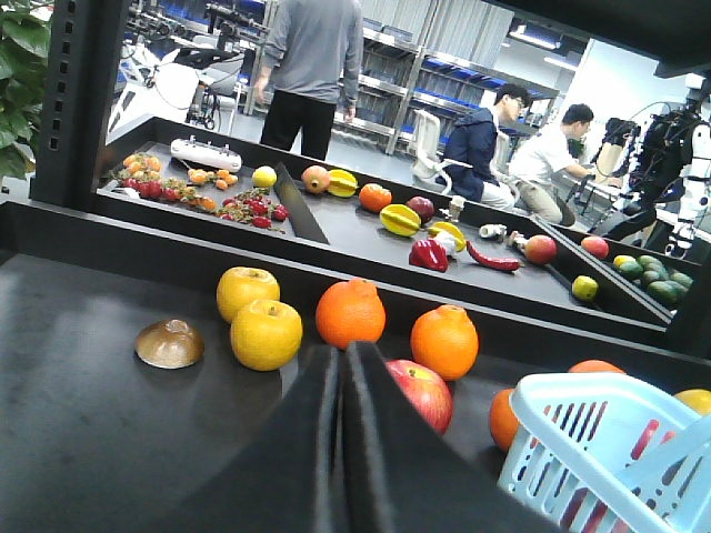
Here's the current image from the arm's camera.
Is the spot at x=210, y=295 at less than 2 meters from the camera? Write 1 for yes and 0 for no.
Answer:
1
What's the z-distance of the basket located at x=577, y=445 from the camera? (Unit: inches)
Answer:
The depth is 15.5 inches.
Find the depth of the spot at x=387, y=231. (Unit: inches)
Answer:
Roughly 52.8 inches from the viewpoint.
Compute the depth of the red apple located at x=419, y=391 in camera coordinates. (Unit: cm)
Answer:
It's roughly 54.8 centimeters from the lens.
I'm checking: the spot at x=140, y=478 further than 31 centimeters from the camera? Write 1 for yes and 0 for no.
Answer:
1
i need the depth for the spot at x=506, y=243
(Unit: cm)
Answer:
About 154.9 centimeters.
